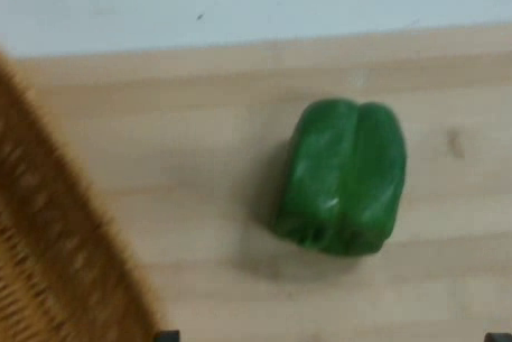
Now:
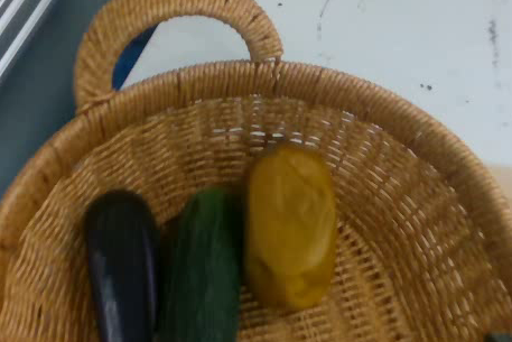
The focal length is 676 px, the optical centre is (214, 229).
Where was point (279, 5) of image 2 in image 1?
out of view
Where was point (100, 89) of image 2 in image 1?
out of view
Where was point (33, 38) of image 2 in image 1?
out of view
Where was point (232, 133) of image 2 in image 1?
out of view
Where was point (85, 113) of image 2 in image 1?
out of view
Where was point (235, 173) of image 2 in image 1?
out of view
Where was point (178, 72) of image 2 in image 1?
out of view
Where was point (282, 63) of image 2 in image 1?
out of view
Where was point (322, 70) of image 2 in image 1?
out of view
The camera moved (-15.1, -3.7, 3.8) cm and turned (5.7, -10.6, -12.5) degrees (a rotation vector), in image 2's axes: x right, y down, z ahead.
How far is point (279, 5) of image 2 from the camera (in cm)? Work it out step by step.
Match in image 1: out of view, so can't triangulate
Estimated depth ≈ 48.6 cm
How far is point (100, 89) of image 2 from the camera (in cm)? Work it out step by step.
Match in image 1: out of view, so can't triangulate
Estimated depth ≈ 33.9 cm
